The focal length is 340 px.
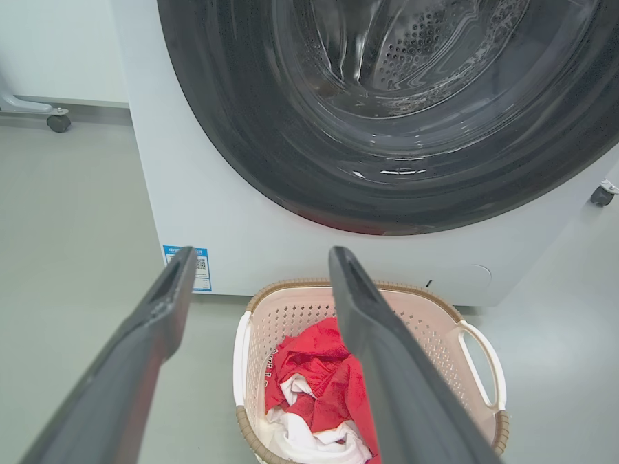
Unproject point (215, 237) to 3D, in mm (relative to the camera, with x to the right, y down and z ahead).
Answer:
(-140, 8, 492)

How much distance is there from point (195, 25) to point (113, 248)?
52.3 cm

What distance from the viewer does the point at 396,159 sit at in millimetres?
422

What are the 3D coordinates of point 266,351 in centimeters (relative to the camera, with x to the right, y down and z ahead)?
(-6.2, 17.5, 48.1)

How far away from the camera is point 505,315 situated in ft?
2.406

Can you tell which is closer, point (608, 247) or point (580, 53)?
point (580, 53)

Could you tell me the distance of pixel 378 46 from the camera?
1.252 feet

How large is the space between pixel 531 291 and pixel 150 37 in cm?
87.1

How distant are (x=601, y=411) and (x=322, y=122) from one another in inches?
26.76

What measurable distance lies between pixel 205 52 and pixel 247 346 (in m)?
0.322

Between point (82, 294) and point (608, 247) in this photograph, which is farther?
point (608, 247)

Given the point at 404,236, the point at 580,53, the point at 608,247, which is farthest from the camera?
the point at 608,247

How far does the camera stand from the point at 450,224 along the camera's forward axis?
1.529ft

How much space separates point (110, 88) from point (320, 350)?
0.942 meters

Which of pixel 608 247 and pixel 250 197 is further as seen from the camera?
pixel 608 247

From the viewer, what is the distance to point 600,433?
1.876 ft

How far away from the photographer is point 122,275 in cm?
61.2

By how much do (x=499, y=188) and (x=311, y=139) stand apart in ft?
0.776

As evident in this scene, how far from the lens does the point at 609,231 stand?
41.97 inches

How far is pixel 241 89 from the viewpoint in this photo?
1.120 ft

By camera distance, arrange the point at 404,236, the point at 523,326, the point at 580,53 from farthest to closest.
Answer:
the point at 523,326, the point at 404,236, the point at 580,53

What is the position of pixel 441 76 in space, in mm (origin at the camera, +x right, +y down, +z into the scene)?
(147, -175, 408)

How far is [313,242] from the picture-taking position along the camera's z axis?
51.3cm
